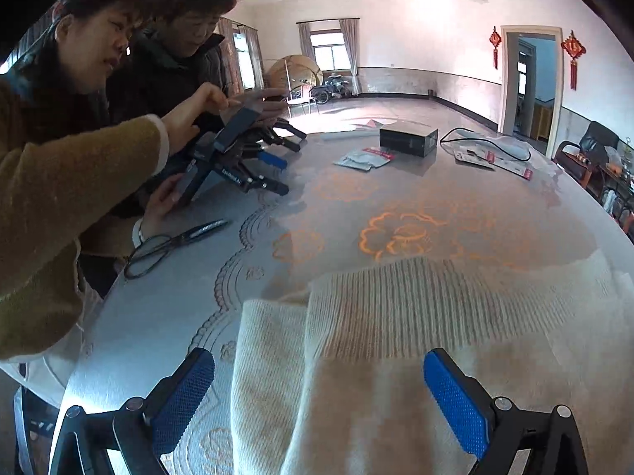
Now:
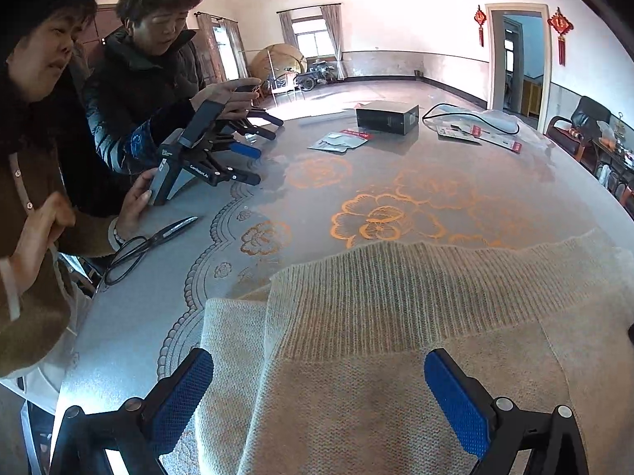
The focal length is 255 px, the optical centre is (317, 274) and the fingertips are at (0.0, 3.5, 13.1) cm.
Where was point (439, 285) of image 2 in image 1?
[465, 297]
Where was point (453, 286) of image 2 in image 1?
[476, 298]
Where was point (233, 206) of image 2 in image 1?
[262, 213]
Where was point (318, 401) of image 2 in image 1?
[358, 398]
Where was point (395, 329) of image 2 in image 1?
[426, 335]
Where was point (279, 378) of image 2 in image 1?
[323, 375]
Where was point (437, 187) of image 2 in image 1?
[455, 209]
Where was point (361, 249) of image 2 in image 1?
[395, 262]
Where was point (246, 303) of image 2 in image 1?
[286, 305]
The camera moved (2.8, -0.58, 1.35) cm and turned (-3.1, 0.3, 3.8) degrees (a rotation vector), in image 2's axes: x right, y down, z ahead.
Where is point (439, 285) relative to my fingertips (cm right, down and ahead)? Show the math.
Same point in image 1: (465, 297)
Lens distortion: too large to triangulate
Depth by eye ≈ 15.5 cm
Right of the camera ≈ 8.1 cm
Down from the camera ≈ 0.7 cm
Offset = (right, down, depth) - fingertips = (8.1, 0.7, 15.5) - (0.0, 3.5, 13.1) = (8.1, -2.8, 2.4) cm
Between the fingers? no
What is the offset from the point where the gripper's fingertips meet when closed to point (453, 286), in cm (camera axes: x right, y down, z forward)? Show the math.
Same point in image 1: (476, 298)
Lens distortion: too large to triangulate
Depth by eye ≈ 15.3 cm
Right of the camera ≈ 9.1 cm
Down from the camera ≈ 0.8 cm
Offset = (right, down, depth) - fingertips = (9.1, 0.8, 15.3) - (0.0, 3.5, 13.1) = (9.1, -2.7, 2.2) cm
Between the fingers? no
